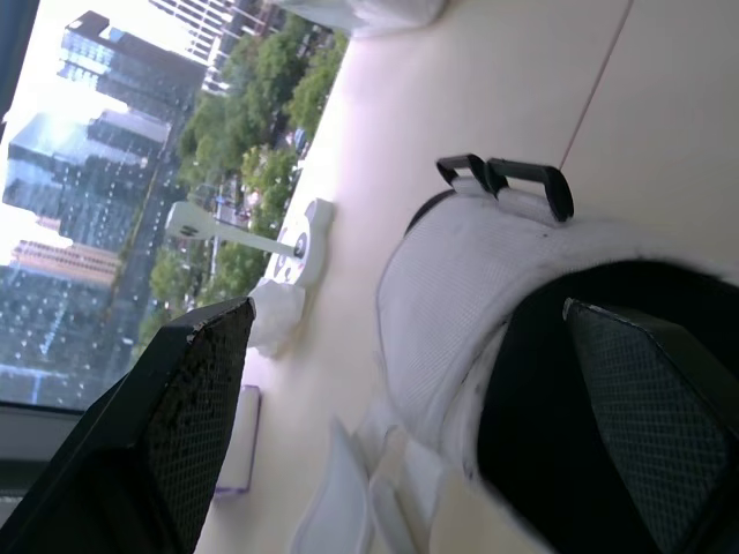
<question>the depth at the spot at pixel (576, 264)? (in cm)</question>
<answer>The spot at pixel (576, 264) sits about 11.0 cm away.</answer>
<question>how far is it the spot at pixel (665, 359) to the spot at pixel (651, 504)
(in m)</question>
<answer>Roughly 0.024 m.</answer>
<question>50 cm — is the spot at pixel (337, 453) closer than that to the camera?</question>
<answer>Yes.</answer>
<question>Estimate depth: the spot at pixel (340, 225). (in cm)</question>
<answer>45.2 cm or so.</answer>
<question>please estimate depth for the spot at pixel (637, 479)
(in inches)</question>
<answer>I'd estimate 3.0 in.</answer>
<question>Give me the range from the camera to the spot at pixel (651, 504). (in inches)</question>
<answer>Depth: 2.8 in.</answer>
